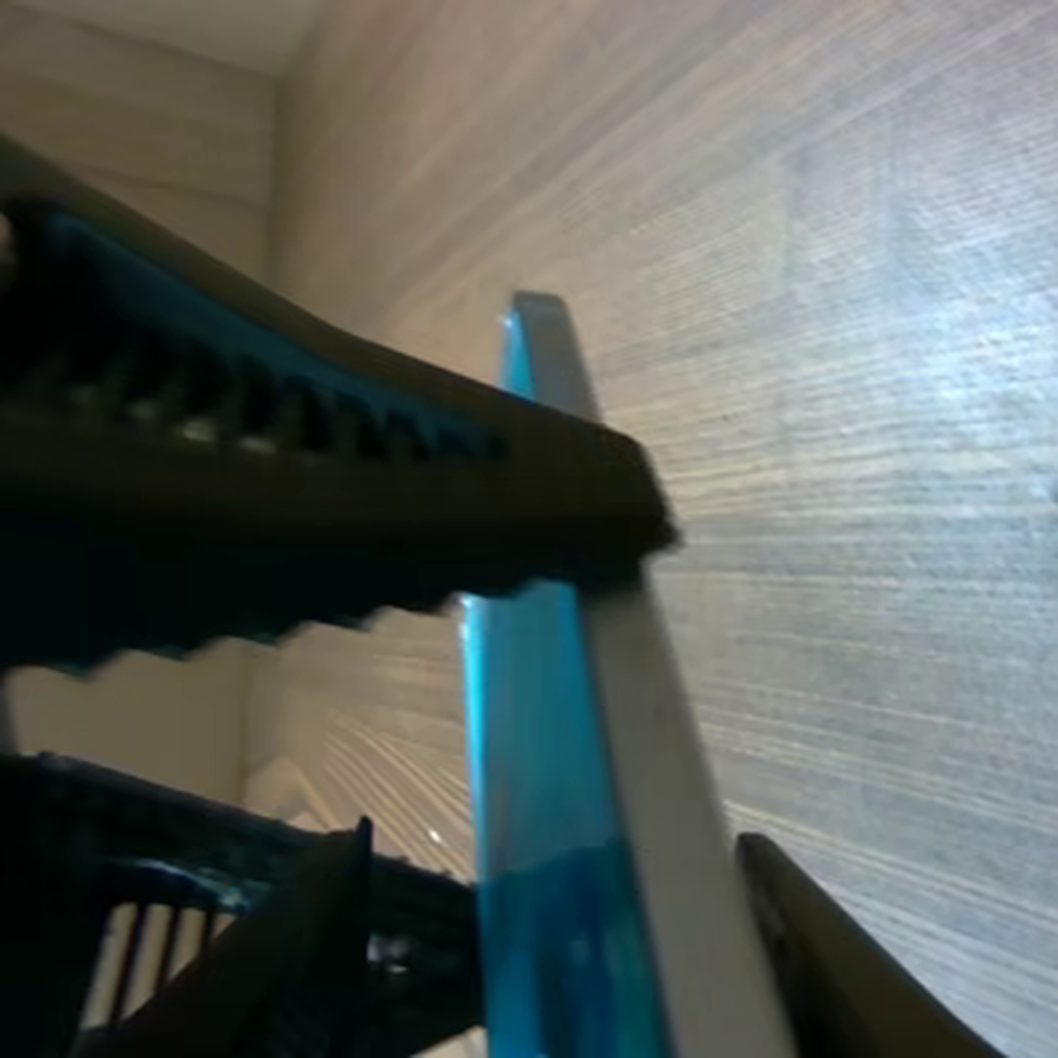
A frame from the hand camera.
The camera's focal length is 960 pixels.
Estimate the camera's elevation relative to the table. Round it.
The camera is at 19 cm.

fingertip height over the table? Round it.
The tips are 14 cm up.

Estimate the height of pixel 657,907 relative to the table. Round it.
It's 15 cm up.

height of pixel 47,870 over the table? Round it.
Its height is 18 cm.

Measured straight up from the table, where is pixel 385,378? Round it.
Its height is 16 cm.

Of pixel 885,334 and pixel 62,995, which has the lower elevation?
Pixel 885,334 is lower.

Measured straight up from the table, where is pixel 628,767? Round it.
It's 15 cm up.

